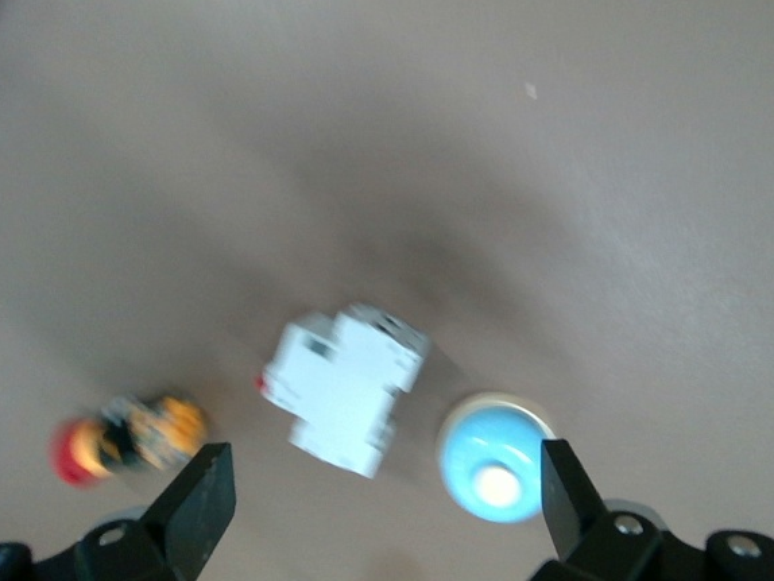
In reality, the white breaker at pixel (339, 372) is 0.065 m wide.
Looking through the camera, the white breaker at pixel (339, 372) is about 0.264 m away.
